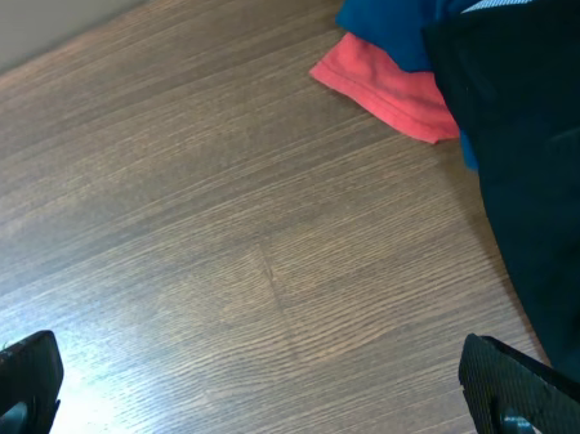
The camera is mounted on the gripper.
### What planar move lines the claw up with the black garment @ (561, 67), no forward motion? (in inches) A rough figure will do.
8 to the right; 1 up

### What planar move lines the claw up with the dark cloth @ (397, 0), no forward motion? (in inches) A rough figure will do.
4 to the right; 3 up

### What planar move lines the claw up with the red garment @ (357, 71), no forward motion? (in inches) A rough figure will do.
3 to the right; 1 up

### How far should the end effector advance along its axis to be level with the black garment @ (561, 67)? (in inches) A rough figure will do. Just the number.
9

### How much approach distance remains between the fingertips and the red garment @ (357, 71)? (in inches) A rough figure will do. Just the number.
12

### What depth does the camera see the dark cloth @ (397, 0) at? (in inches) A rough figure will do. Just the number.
13

